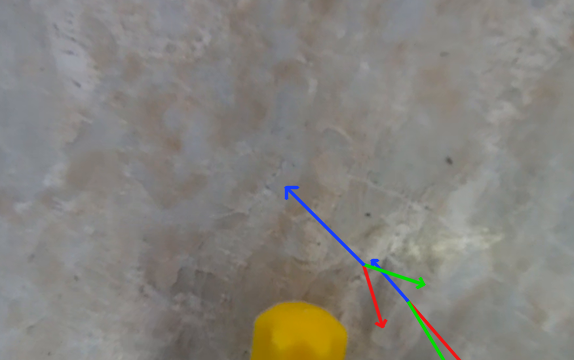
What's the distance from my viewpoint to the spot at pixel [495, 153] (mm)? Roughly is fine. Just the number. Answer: 88
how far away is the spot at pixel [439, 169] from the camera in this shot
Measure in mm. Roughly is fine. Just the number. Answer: 88
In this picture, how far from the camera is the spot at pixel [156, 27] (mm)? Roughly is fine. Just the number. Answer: 86
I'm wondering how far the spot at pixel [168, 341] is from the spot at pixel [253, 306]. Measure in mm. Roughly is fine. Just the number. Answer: 20
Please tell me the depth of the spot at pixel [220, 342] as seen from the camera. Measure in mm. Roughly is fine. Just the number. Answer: 95
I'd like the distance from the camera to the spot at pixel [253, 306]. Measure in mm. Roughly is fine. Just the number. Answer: 93
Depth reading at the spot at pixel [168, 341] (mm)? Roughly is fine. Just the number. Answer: 95
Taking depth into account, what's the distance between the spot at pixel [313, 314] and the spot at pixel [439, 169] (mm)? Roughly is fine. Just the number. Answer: 36
